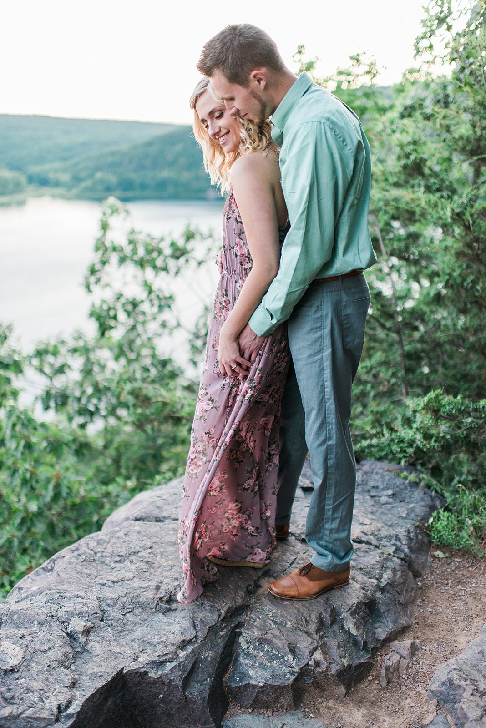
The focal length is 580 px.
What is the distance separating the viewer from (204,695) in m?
1.79

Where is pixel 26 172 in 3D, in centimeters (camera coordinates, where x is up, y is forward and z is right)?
(185, 557, -209)

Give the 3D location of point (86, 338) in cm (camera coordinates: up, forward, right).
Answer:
(21, 468, -127)

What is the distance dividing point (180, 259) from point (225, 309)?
2865mm

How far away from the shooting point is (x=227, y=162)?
2.02 m

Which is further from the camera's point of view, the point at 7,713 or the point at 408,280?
the point at 408,280

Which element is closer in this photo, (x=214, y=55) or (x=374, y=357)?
(x=214, y=55)

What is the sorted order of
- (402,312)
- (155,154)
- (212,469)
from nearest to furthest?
(212,469) → (402,312) → (155,154)

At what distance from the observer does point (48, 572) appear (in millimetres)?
2227

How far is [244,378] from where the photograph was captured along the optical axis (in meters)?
1.94

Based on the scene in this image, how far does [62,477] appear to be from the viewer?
12.0 feet

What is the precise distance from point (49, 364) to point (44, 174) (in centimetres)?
212

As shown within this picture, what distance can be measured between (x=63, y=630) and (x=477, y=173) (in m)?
3.03

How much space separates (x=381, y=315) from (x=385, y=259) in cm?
36

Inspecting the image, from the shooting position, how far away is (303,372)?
1876 millimetres

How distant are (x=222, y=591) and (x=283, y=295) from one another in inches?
43.9

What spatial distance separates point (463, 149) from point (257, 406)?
1913mm

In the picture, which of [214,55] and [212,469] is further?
[212,469]

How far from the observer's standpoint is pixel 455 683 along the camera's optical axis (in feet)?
5.63

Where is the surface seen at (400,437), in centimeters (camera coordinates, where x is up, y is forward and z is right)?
(-40, 313, 85)

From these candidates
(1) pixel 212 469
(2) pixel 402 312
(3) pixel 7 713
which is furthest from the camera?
(2) pixel 402 312

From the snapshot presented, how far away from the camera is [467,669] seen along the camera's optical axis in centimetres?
174

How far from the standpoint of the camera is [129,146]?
5.59 metres
